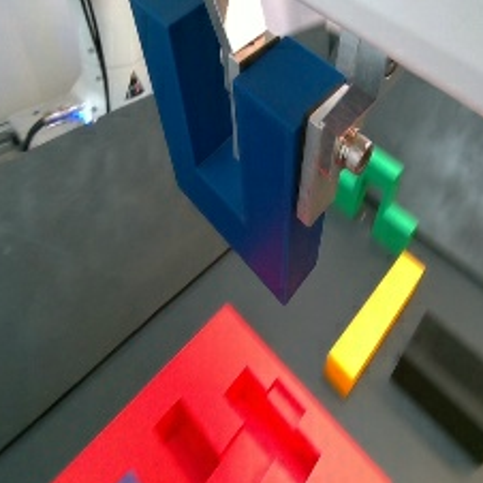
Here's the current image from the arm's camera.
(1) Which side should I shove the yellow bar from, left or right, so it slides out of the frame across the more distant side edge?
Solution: right
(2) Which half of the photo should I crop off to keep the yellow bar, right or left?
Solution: left
